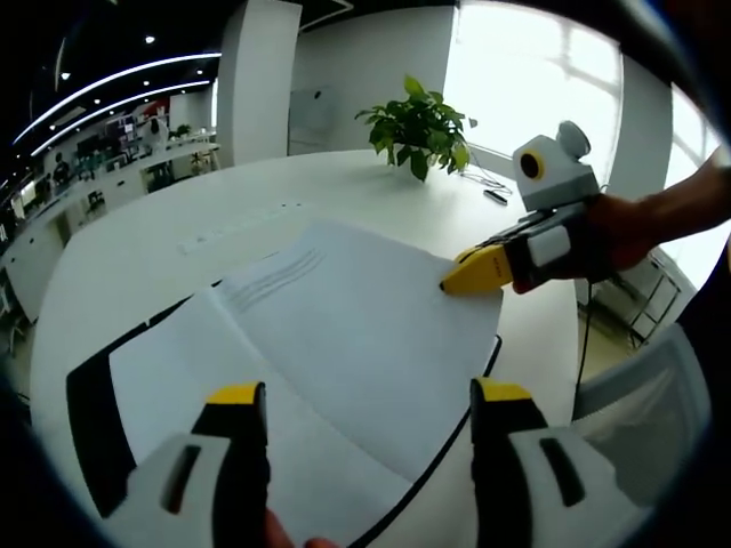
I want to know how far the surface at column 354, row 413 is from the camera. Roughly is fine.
16 cm.
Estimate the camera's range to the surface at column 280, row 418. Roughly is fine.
Roughly 15 cm.
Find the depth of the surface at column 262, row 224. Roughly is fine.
Its depth is about 42 cm.
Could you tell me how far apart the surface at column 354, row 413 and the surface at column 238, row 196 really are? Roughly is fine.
That's roughly 57 cm.
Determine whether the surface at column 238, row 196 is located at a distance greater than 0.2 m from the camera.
Yes
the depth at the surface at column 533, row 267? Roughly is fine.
It's 14 cm away.
